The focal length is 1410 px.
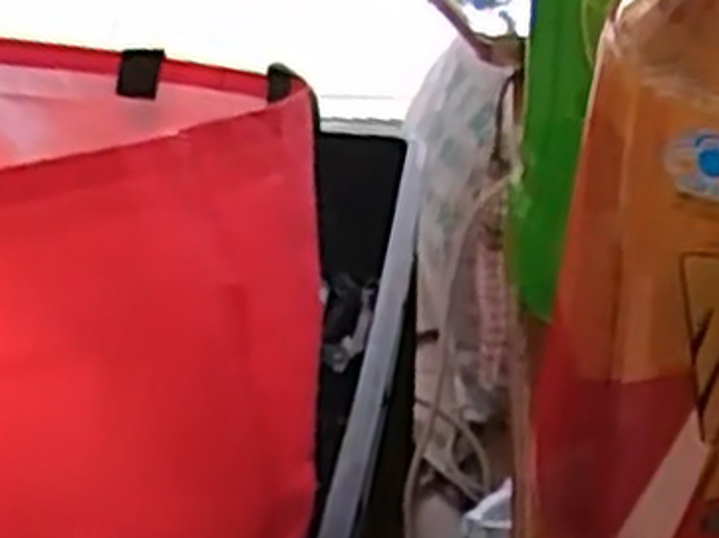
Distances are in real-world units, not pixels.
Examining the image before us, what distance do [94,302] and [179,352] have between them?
0.048 m

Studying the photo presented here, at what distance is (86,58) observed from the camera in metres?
0.810

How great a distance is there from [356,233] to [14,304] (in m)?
0.502

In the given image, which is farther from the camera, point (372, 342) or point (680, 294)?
point (372, 342)

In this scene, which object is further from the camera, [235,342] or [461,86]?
[461,86]

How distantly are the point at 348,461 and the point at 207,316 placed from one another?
6.01 inches

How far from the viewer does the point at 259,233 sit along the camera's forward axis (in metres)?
0.682

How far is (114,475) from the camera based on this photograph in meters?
0.654

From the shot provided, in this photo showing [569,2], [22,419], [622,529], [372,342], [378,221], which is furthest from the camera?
[378,221]

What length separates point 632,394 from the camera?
293 mm

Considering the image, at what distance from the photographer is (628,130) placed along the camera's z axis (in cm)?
26.5

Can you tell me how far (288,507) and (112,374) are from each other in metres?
0.131

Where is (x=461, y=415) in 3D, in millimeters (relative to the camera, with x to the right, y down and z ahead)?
(87, 125, 1202)

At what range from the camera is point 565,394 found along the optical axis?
320 mm

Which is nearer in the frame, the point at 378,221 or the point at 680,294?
the point at 680,294

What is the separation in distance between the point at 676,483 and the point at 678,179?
73 mm

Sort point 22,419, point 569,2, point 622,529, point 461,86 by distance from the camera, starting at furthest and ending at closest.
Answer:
point 461,86 > point 22,419 > point 569,2 > point 622,529

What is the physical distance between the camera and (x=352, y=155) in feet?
3.405

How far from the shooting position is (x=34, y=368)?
2.071 feet

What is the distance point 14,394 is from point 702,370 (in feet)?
1.370

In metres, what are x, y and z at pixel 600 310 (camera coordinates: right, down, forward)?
(0.051, 0.009, 0.296)

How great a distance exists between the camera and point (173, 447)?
26.19 inches

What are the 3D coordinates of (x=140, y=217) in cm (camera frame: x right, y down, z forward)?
(-10.0, -2.4, 64.4)
